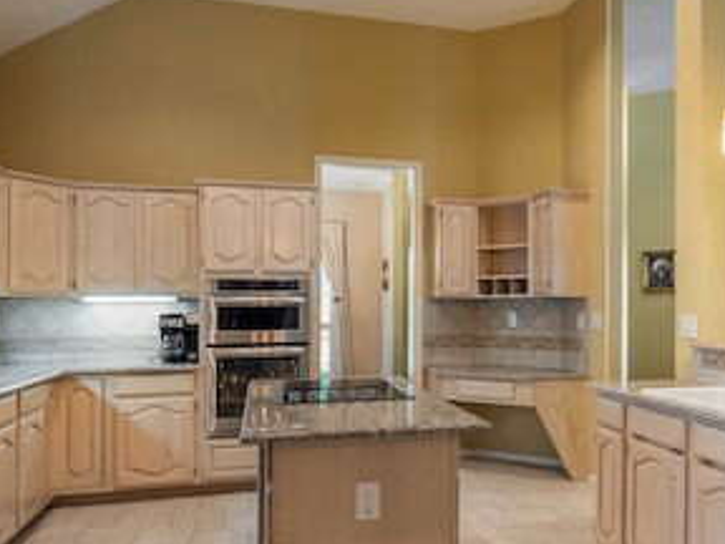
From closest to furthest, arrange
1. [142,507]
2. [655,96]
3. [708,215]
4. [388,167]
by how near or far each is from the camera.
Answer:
[708,215] < [142,507] < [388,167] < [655,96]

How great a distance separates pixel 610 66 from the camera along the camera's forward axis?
4.55 metres

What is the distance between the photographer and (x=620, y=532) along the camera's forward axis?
2872 mm

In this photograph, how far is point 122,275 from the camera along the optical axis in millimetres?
4775

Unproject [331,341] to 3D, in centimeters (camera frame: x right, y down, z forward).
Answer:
(-31, 84, 790)

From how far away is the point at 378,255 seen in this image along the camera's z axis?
8023 mm

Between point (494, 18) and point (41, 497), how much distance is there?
15.2ft

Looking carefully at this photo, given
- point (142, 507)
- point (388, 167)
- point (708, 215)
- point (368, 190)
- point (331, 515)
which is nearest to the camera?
point (331, 515)

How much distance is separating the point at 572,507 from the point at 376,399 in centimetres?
206

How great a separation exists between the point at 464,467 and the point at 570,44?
341cm

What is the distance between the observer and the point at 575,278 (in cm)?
470

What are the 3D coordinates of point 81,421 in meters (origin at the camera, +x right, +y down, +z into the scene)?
(-1.73, 0.97, 4.44)

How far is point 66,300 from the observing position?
5.01m

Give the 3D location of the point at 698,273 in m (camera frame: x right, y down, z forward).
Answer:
(1.75, 0.01, 3.24)

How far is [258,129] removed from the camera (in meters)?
5.28

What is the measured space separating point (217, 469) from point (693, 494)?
3.19m

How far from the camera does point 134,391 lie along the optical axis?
14.8ft

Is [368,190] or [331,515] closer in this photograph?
[331,515]

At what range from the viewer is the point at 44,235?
4647mm

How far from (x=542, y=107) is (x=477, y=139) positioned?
23.9 inches

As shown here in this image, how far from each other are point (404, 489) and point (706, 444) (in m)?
1.14

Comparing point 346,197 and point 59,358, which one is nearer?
point 59,358

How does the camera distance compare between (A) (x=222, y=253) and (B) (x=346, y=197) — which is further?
(B) (x=346, y=197)
